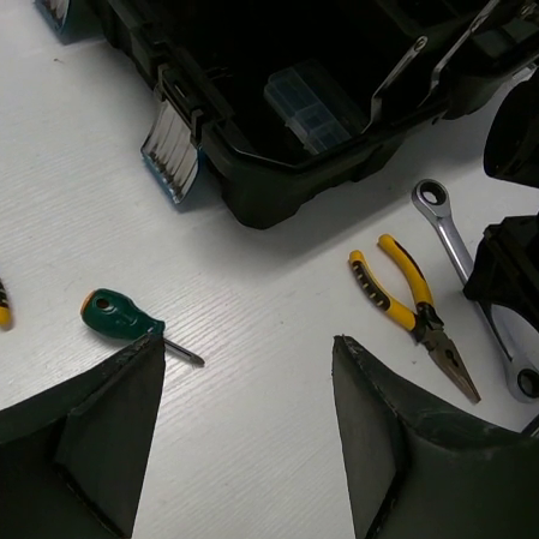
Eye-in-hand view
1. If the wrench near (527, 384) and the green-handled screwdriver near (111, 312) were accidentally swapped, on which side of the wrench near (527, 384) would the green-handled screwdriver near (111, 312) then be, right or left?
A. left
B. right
B.
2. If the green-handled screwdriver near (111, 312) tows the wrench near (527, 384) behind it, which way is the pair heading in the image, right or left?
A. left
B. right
A.
